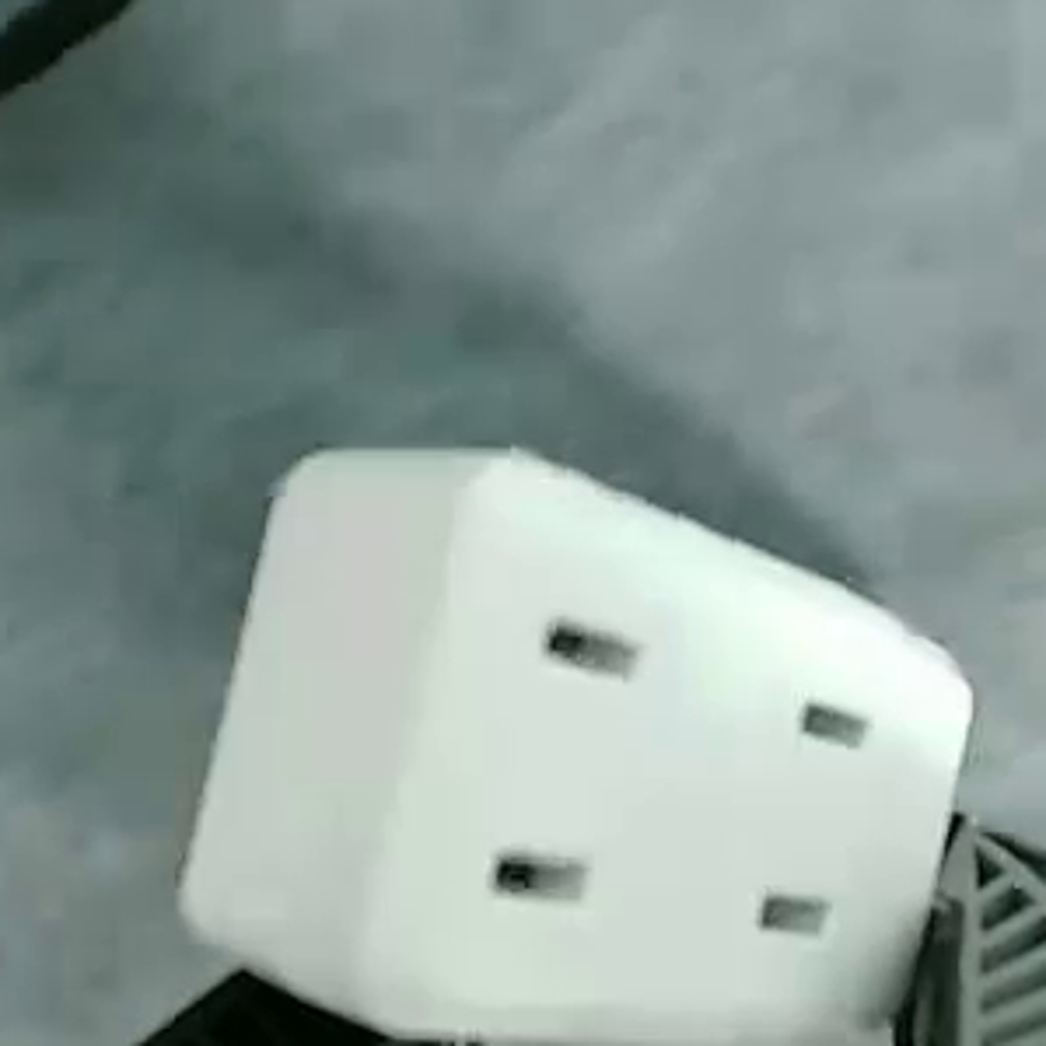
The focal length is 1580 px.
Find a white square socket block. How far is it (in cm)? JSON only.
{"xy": [680, 771], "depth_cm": 10.2}
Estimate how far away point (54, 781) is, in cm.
12.8
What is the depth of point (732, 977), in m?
0.108
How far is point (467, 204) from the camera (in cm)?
11.0
